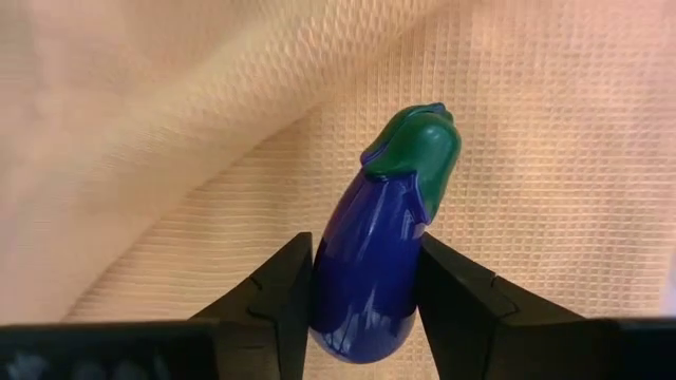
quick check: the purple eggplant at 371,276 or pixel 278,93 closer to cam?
purple eggplant at 371,276
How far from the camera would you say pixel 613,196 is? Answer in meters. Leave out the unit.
0.147
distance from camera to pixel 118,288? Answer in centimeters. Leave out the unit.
14.7
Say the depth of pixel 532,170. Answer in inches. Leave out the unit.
5.7
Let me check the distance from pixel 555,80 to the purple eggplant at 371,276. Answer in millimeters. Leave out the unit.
116
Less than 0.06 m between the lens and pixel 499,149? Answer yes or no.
No
